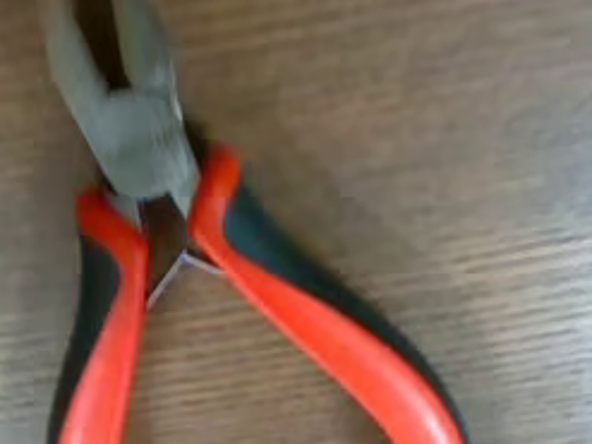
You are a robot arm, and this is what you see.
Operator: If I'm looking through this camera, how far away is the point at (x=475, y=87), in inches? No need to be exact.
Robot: I'd say 5 inches.
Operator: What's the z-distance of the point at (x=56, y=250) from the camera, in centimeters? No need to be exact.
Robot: It's about 12 centimeters away.
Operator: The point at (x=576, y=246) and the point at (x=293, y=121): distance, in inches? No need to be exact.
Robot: approx 2 inches
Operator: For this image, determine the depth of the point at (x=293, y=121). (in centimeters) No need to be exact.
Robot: Approximately 12 centimeters.
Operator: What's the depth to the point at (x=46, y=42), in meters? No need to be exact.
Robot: 0.11 meters from the camera.
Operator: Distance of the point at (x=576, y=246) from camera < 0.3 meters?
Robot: Yes
